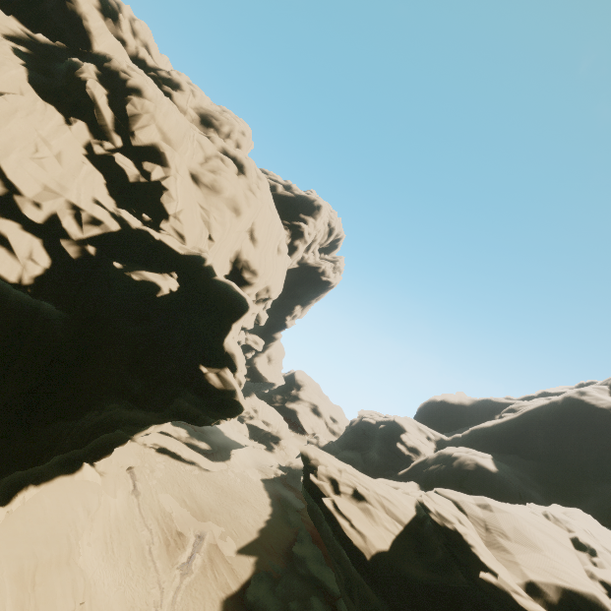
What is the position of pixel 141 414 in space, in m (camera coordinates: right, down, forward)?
(-9.23, 6.13, 17.74)

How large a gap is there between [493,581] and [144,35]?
5259 centimetres

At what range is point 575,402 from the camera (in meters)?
45.1

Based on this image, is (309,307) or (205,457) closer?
(205,457)

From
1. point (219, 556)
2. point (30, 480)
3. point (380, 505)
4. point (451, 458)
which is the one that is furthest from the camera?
point (451, 458)

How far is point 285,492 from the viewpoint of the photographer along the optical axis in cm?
4595

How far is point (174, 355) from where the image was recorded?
14.3m

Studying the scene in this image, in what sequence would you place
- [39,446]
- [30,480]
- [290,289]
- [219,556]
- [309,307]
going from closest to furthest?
[39,446] → [30,480] → [219,556] → [290,289] → [309,307]

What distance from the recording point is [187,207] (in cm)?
1939

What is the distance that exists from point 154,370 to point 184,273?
15.9 ft

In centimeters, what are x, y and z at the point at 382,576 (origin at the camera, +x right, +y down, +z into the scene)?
(373, 1315, 1516)

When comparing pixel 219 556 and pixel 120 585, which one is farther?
pixel 219 556

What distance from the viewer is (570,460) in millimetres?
40694

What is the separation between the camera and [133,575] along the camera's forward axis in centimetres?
2594

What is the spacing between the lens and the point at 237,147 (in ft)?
114

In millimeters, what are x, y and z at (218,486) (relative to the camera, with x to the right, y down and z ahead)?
(-11352, 23714, 41193)

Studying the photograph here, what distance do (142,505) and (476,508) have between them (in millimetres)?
31463

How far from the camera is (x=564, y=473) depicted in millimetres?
39270

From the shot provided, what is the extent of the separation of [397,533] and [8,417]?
19.4 m

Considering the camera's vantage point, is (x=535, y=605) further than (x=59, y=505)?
No

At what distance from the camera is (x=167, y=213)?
17.7m

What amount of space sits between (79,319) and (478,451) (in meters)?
50.7

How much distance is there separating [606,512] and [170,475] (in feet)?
159
